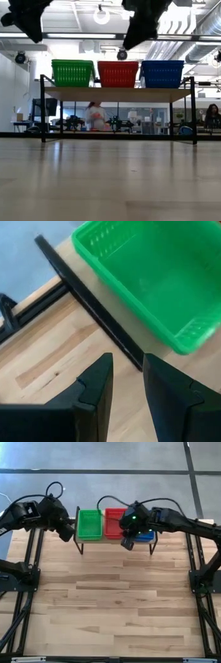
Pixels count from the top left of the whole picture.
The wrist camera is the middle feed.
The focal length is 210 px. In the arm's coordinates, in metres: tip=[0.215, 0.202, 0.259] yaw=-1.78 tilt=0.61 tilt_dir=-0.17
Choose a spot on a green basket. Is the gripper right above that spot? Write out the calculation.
Green basket: at (170, 273)
Going straight down, the gripper lands at: (123, 378)
Error right in the image ~ 0.056 m
Error up in the image ~ 0.118 m
Image right, in the arm's axes = (cos(yaw), sin(yaw)) = (cos(-1.78), sin(-1.78)) = (-0.208, -0.978)
Image up, in the arm's axes = (-sin(yaw), cos(yaw)) = (0.978, -0.208)
Move = error right * image right + error up * image up = 0.056 * (-0.208, -0.978) + 0.118 * (0.978, -0.208) = (0.104, -0.079) m
Goal = tip + move = (0.215, 0.202) + (0.104, -0.079) = (0.319, 0.123) m
Distance to move = sqrt(0.104**2 + (-0.079)**2) = 0.131 m
Lined up (within 0.02 m)? 0.131 >= 0.02, so no
